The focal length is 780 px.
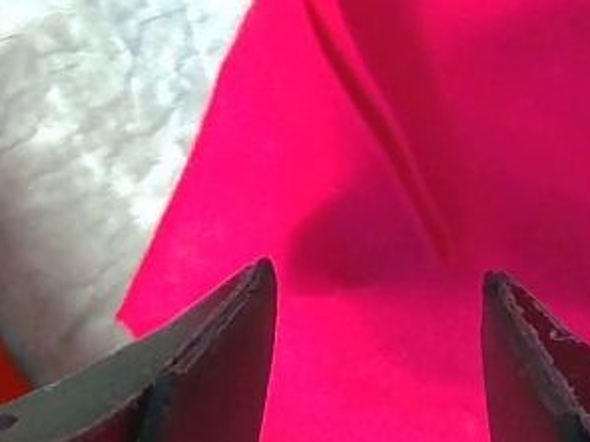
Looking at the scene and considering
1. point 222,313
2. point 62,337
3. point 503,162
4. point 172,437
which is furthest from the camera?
point 62,337

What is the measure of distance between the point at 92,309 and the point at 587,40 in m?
0.132

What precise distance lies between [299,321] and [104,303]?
0.174ft

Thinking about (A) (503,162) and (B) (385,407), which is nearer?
(A) (503,162)

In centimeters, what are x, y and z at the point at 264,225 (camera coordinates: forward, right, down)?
(16.4, -0.6, 0.1)

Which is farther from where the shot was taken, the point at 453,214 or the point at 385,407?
the point at 385,407

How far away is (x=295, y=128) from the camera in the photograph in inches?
6.02

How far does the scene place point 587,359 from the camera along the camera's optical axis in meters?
0.095

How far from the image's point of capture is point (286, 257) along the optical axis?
165 millimetres

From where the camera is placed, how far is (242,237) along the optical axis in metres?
0.168

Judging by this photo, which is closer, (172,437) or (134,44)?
(172,437)

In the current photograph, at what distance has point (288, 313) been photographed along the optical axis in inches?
6.73

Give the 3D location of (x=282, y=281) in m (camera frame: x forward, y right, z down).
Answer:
(0.168, -0.002, 0.013)

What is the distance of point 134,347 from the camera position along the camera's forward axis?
10.7cm

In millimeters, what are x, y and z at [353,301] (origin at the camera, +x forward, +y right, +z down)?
(164, 13, 17)

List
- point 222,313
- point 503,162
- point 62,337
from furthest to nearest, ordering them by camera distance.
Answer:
point 62,337 > point 503,162 > point 222,313

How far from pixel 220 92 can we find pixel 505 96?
0.057m

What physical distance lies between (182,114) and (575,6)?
0.083 meters

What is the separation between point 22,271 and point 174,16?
0.080 metres

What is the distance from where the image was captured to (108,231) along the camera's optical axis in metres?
0.187

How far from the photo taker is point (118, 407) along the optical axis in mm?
85

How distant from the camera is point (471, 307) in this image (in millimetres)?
156
